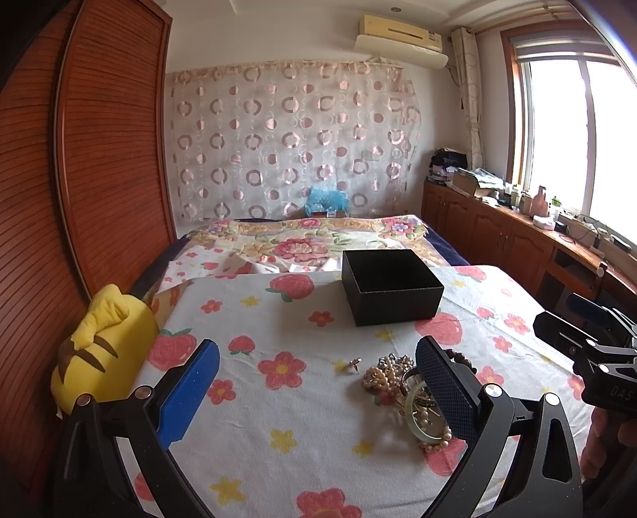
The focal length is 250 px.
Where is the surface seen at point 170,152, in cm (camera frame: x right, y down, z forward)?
(-133.1, -107.4, 173.2)

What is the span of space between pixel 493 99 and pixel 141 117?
8.381 feet

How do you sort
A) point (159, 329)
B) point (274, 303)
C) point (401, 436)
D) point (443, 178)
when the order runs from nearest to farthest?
1. point (401, 436)
2. point (274, 303)
3. point (159, 329)
4. point (443, 178)

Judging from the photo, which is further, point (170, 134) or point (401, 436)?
point (170, 134)

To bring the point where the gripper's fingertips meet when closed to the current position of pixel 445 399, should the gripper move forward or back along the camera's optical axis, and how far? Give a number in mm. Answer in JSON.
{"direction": "back", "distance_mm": 55}

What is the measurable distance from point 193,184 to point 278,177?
78.5 cm

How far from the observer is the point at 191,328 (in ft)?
1.04

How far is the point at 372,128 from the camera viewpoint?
1869mm

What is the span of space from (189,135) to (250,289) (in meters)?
2.05

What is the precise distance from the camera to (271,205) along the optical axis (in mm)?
2128

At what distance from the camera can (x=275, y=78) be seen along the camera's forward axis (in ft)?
5.17

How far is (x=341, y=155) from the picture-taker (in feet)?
6.56

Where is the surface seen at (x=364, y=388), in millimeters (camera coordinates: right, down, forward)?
(51, 128, 242)

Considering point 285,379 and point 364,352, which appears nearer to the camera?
point 285,379

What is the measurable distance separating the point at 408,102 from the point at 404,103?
49 mm

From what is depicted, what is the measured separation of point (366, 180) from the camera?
210.7cm

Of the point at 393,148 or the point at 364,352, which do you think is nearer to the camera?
the point at 364,352

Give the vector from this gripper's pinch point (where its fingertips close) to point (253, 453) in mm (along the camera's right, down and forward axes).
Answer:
(-59, 132, 42)

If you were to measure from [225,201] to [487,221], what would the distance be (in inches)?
84.70

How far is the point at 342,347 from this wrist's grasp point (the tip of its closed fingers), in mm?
180

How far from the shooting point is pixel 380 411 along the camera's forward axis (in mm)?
215

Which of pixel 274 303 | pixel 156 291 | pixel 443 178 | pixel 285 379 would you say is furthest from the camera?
pixel 443 178

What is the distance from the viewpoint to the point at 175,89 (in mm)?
1451

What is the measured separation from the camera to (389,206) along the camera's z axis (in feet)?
7.17

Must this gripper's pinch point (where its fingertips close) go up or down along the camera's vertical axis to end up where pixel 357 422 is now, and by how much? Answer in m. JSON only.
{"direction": "down", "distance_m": 0.113}

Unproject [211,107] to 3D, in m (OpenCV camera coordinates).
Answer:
(-0.916, -1.404, 1.615)

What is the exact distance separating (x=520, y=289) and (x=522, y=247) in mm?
1076
